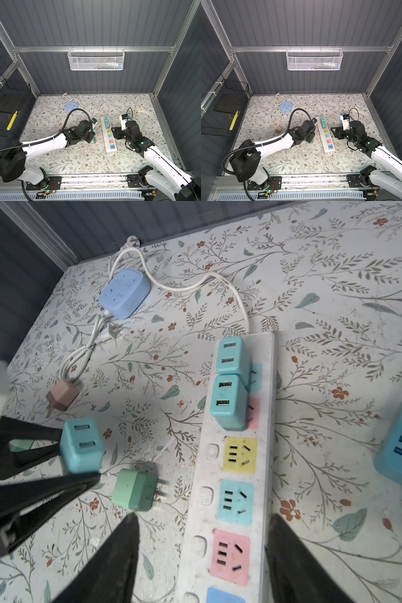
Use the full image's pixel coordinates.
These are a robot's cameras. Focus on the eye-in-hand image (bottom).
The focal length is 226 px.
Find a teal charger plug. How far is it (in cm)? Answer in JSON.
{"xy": [82, 444], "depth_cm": 19.0}
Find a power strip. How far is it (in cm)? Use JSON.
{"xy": [265, 424], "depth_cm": 23.3}
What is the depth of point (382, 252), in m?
0.29
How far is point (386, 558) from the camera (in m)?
0.18
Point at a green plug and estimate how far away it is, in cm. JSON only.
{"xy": [132, 490], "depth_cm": 26.9}
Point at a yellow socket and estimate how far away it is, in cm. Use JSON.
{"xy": [240, 454], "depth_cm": 23.1}
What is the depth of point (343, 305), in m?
0.28
